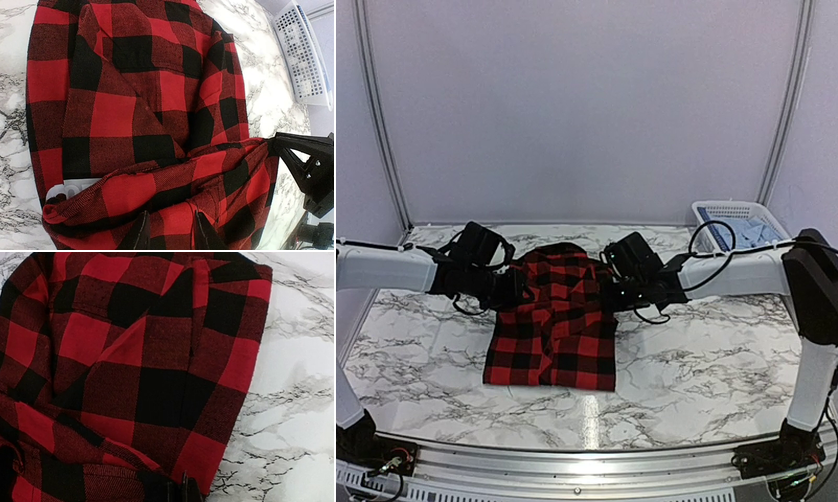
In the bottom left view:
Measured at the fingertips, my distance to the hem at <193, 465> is 5 cm.
